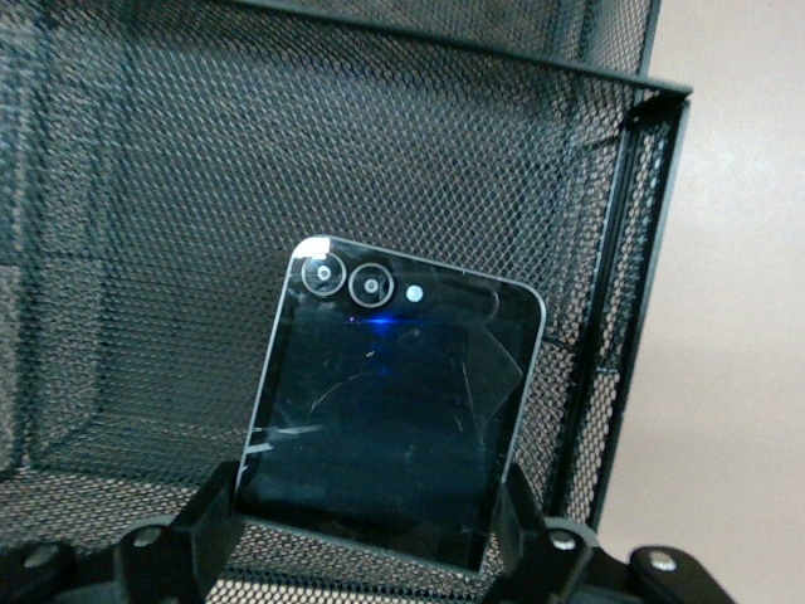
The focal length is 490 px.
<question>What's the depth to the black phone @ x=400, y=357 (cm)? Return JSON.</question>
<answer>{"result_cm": 13.8}</answer>
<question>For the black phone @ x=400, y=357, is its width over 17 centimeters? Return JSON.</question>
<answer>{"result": false}</answer>
